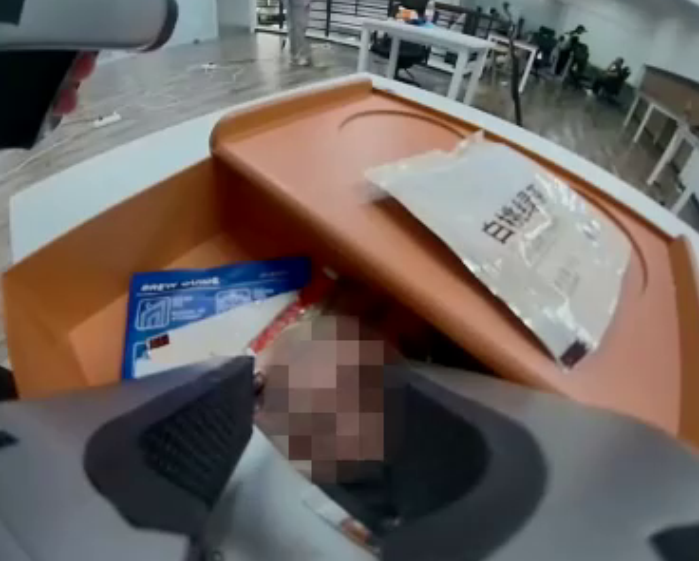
Pixel column 92, row 35 and pixel column 483, row 202 differ in depth, and the closer of them is pixel column 92, row 35.
From the look of it, pixel column 135, row 290 is 0.123 m from the camera.
Of pixel column 472, row 343 and pixel column 521, row 174, the more distant from the viewpoint is pixel column 521, row 174.
The distance from the camera to pixel column 468, row 221 is 0.093 m.
From where the picture was taken, pixel column 563, row 286 is about 0.083 m away.
